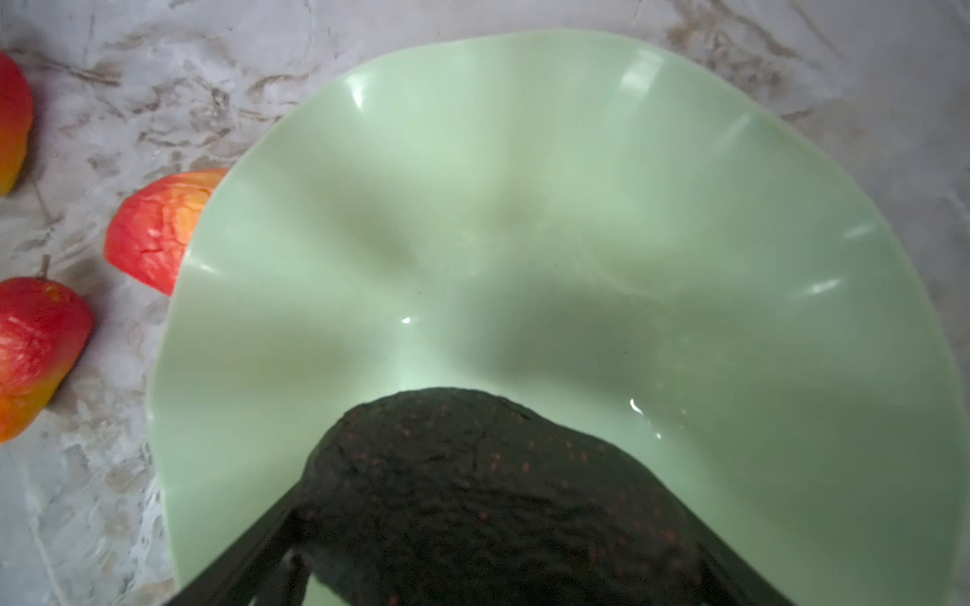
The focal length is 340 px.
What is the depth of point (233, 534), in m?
0.121
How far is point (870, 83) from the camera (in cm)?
13.1
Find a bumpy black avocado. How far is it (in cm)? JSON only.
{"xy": [459, 501], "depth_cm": 6.0}
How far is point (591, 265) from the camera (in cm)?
13.3
